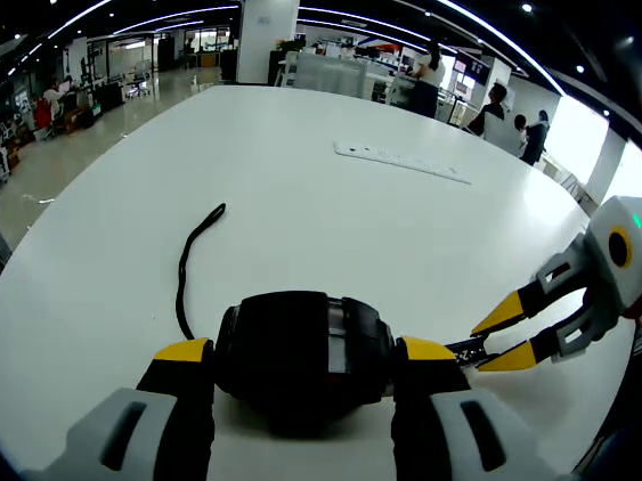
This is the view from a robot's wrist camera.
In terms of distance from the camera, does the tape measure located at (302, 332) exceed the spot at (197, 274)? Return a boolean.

false

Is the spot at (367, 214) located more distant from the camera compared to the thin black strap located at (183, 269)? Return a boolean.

true

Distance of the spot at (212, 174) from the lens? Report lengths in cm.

About 27.9 cm from the camera.

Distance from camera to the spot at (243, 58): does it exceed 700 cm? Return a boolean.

false

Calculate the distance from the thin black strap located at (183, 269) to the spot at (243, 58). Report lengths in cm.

About 535.6 cm, straight-line.

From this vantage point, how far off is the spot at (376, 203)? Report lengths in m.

Its depth is about 0.291 m.

